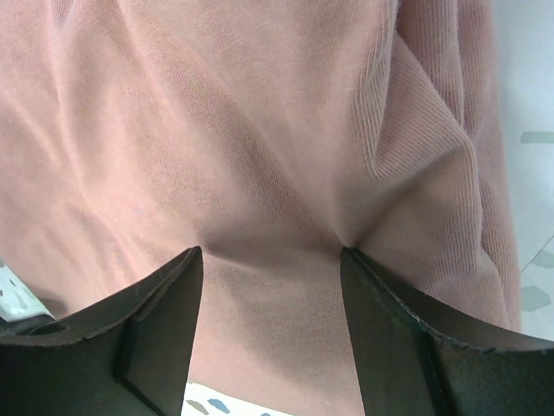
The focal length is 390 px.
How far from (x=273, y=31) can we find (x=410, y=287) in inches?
3.00

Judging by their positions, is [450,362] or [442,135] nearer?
[450,362]

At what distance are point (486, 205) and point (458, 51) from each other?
0.043 m

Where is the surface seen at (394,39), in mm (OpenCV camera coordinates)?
(29, -42, 97)

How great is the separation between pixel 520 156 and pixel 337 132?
5.3 centimetres

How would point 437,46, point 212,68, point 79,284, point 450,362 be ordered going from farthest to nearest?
1. point 79,284
2. point 212,68
3. point 437,46
4. point 450,362

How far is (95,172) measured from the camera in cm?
16.0

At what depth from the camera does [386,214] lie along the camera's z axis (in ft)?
0.389

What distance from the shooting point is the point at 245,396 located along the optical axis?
0.177m

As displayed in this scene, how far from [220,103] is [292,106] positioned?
0.025 m

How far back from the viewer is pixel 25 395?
0.049 metres

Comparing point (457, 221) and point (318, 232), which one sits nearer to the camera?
point (457, 221)

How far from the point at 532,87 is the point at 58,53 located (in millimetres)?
150

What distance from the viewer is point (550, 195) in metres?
0.111

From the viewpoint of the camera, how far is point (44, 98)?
15.3 centimetres

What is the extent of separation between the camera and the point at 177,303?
0.110 meters

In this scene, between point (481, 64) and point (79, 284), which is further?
point (79, 284)

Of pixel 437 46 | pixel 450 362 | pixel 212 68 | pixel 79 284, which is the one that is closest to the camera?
pixel 450 362

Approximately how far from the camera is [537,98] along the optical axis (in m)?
0.102

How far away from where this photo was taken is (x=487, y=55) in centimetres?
9.8

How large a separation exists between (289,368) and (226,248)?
0.191 feet

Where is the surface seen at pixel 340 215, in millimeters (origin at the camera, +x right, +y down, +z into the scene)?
(20, 2, 121)

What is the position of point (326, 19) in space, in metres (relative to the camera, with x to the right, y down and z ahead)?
(0.012, -0.047, 0.097)
